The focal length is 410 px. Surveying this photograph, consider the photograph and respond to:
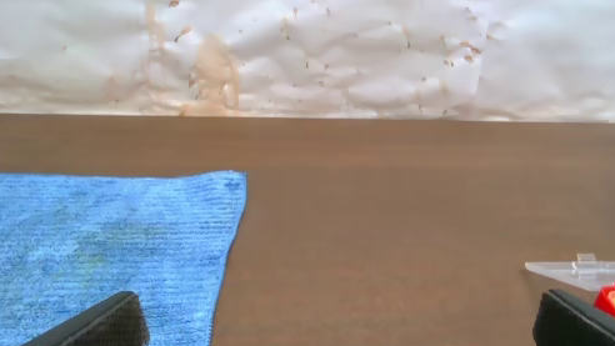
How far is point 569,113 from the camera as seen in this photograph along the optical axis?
0.629m

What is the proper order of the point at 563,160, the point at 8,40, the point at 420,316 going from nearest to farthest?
the point at 420,316
the point at 563,160
the point at 8,40

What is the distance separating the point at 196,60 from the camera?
0.586 metres

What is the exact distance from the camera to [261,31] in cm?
56.9

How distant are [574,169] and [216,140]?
46.8 cm

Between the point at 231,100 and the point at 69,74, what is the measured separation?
23.0cm

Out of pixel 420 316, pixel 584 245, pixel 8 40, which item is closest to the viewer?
pixel 420 316

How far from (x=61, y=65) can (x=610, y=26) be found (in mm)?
800

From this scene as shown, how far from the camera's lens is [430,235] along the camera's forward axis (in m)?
0.386

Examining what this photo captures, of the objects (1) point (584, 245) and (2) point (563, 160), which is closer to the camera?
(1) point (584, 245)

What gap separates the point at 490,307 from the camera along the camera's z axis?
312mm

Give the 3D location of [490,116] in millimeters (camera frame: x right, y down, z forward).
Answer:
(294, -90, 630)

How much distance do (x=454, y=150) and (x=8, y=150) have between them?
570 millimetres

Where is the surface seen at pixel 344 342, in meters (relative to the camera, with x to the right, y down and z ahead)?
(0.027, 0.120, 0.287)

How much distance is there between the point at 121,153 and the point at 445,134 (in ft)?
1.442

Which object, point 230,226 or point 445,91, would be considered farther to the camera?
point 445,91

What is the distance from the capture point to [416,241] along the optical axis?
1.242ft

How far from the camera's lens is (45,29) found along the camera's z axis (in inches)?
22.20

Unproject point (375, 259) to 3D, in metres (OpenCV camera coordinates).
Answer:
(0.061, 0.076, 0.358)

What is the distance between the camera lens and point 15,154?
1.686 ft

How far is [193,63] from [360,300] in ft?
1.395

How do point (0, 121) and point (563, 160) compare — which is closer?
point (563, 160)

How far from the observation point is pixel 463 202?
1.426ft
